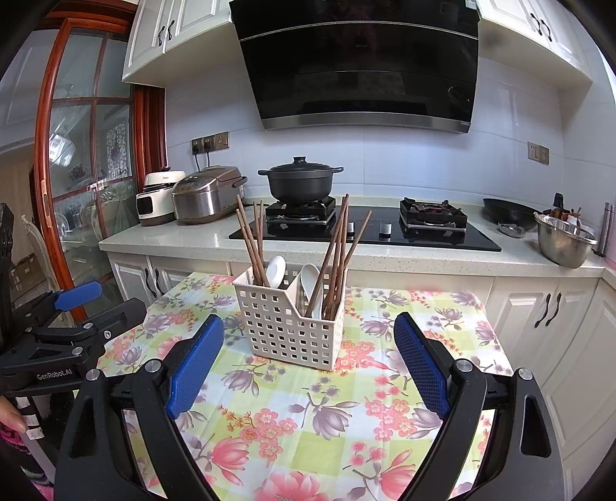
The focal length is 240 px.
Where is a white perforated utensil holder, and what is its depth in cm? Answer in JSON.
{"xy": [279, 333], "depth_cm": 33.8}
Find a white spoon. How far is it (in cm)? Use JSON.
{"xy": [308, 273], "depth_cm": 37.0}
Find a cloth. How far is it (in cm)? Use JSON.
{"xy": [268, 430], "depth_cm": 24.7}
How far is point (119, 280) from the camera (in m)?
0.887
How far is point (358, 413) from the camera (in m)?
0.267
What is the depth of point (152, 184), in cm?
91.2
